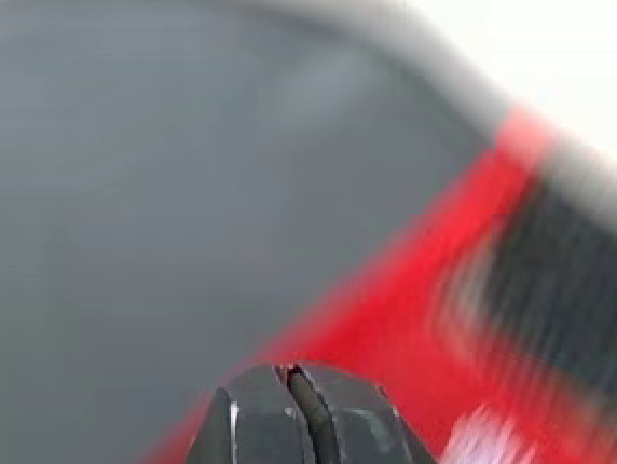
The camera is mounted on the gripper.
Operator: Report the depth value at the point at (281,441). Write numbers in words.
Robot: Seven centimetres.
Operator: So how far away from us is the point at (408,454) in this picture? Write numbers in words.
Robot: Seven centimetres.
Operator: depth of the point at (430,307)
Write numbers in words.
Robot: Fifteen centimetres.
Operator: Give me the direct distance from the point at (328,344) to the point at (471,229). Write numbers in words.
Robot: Five centimetres.
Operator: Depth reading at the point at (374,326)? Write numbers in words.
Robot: Fourteen centimetres.
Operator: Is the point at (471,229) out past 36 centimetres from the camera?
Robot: No.
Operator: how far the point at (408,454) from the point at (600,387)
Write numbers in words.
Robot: Nine centimetres.
